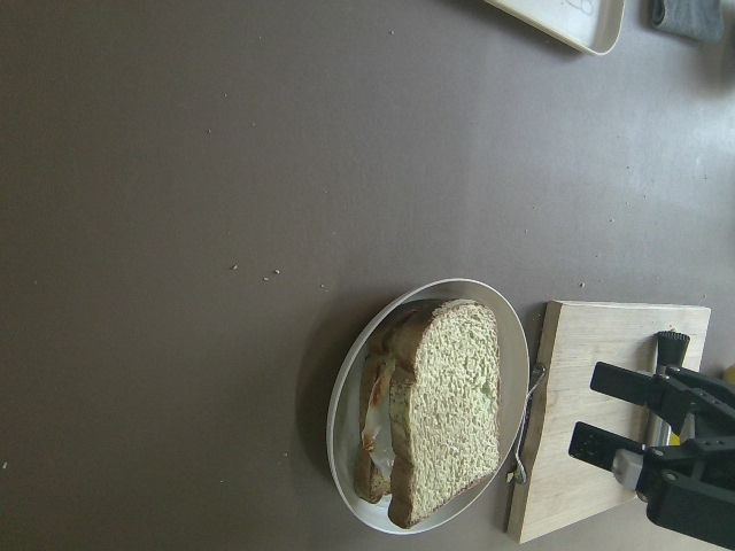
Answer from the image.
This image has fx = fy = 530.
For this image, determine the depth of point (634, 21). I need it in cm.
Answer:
51.4 cm.
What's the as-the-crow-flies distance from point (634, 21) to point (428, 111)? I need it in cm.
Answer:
28.2 cm.
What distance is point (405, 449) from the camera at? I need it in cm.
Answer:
34.1 cm.
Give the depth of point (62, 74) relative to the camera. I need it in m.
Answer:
0.252 m.
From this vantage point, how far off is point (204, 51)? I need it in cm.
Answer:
28.8 cm.
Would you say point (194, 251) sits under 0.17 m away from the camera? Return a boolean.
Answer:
False
